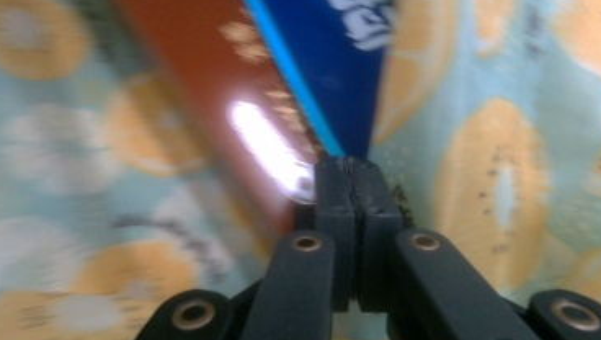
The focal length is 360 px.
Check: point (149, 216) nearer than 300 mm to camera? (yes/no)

Yes

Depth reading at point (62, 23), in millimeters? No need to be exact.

164 mm

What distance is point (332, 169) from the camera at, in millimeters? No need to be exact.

99 mm

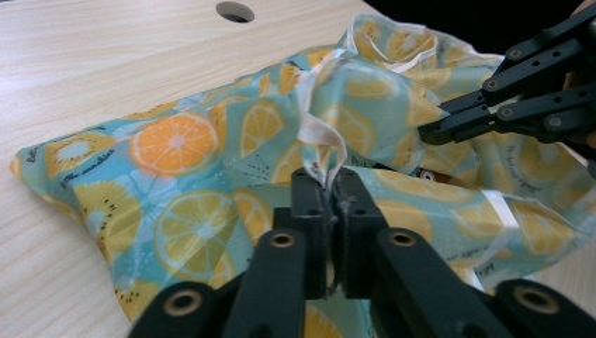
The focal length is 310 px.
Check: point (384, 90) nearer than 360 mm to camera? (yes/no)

Yes

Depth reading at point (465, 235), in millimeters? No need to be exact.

151 mm

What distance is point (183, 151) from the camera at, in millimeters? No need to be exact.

191 mm

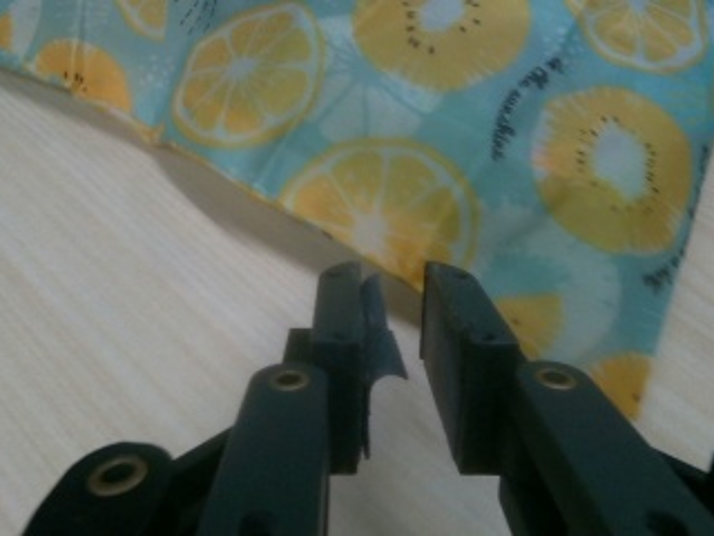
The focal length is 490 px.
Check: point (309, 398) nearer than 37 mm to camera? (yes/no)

No

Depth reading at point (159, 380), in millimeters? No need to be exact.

125 mm

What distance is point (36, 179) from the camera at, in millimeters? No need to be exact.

151 mm

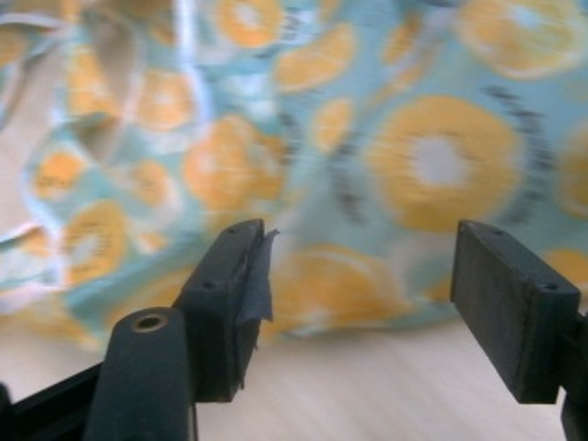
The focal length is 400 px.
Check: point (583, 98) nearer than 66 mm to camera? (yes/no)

No

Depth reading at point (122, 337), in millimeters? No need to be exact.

63 mm

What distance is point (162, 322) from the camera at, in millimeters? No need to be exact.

65 mm

